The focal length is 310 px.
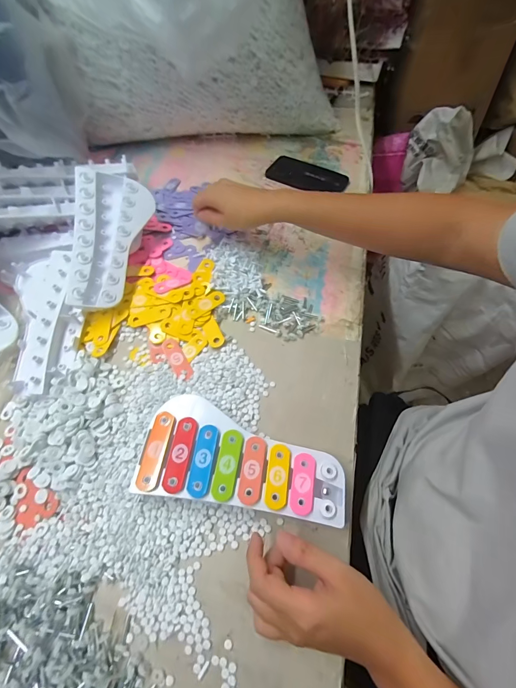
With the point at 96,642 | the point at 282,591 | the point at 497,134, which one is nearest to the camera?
the point at 282,591

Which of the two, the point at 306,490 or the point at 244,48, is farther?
the point at 244,48

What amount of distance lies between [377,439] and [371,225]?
320 mm

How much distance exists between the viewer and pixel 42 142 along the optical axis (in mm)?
491

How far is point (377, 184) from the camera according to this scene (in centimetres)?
103.7

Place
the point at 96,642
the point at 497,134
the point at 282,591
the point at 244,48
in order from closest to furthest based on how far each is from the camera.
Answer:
the point at 282,591 < the point at 96,642 < the point at 244,48 < the point at 497,134

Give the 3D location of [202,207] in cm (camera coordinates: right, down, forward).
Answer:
(-8.6, -21.1, 48.5)

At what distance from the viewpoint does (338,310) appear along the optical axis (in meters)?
0.48

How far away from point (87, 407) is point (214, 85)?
0.61 metres

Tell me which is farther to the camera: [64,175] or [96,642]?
[64,175]

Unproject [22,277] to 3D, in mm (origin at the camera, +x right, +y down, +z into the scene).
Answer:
(-361, -102, 481)

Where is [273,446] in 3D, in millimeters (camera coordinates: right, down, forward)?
(18, 115, 353)

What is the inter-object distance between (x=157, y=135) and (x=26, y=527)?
2.425ft

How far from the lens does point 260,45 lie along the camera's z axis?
0.57 m

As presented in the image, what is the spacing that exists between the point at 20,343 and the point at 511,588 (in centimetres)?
58.6

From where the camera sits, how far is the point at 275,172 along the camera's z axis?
2.158 ft

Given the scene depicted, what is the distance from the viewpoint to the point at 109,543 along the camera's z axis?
33.6 cm

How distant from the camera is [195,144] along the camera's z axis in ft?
2.34

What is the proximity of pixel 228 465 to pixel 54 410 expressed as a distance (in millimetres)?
228

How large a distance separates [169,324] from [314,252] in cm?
27.9

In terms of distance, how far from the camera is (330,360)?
1.451 ft

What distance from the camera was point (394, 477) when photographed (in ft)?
1.34

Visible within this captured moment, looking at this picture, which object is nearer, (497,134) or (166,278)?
(166,278)
